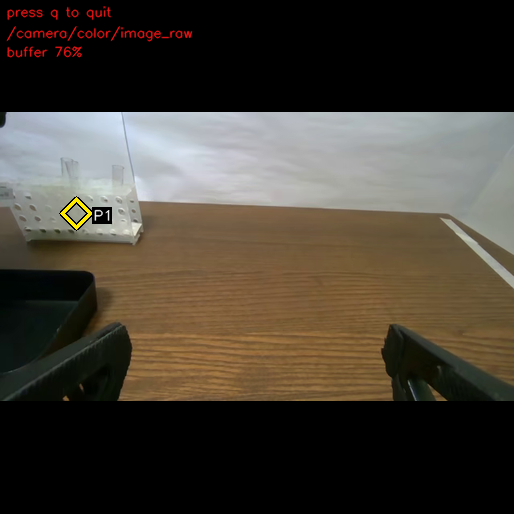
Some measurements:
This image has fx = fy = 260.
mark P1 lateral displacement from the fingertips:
Left by 30 centimeters.
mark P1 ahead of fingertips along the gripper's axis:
30 centimeters.
